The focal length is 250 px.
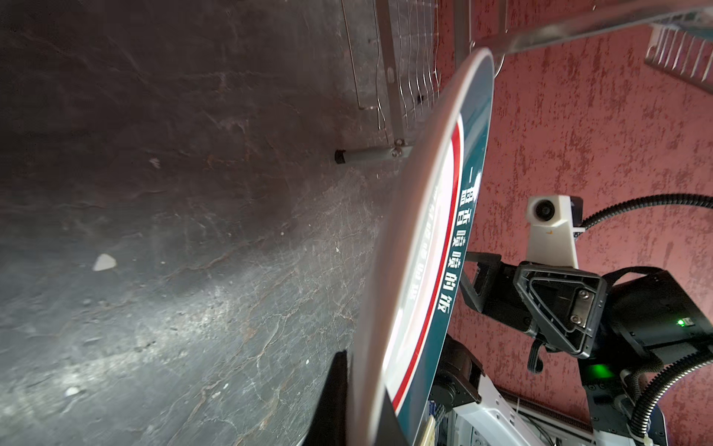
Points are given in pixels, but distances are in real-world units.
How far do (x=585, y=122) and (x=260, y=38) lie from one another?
635 mm

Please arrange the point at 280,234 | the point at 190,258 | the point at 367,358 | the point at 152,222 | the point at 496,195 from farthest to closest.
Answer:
1. the point at 496,195
2. the point at 280,234
3. the point at 190,258
4. the point at 152,222
5. the point at 367,358

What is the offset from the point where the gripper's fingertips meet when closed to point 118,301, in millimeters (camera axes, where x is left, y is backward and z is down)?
(137, -50, -7)

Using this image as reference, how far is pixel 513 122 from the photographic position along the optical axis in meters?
0.580

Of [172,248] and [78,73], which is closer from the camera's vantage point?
[78,73]

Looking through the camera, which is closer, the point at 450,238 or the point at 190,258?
the point at 190,258

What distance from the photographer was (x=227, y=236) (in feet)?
0.650

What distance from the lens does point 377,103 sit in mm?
380

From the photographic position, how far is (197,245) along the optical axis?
0.590 feet

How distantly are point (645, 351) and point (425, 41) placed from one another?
569mm

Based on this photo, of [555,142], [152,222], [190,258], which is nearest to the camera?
[152,222]

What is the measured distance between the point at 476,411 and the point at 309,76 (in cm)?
47.5

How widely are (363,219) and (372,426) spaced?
1.043 ft

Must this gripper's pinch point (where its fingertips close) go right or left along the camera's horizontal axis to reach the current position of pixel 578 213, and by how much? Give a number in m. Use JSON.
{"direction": "right", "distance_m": 0.235}

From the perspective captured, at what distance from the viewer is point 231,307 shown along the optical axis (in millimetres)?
206

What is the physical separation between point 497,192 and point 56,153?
706 millimetres

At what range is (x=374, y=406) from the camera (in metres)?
0.061

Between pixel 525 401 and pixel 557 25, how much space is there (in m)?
0.804

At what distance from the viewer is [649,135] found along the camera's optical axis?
470 millimetres

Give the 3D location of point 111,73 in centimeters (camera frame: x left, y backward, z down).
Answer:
(13.2, -13.6, -7.5)

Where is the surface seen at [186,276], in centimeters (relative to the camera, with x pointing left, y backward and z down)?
(11.7, -17.5, 3.6)

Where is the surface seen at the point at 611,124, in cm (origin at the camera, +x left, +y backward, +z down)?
(-51.0, -49.5, -17.9)

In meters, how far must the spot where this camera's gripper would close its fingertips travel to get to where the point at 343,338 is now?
0.277

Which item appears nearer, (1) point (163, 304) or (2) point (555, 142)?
(1) point (163, 304)

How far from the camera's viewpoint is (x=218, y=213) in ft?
0.624

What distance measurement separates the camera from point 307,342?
0.288 m

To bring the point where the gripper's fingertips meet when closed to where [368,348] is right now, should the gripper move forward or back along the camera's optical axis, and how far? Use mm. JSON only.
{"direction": "back", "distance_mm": 30}
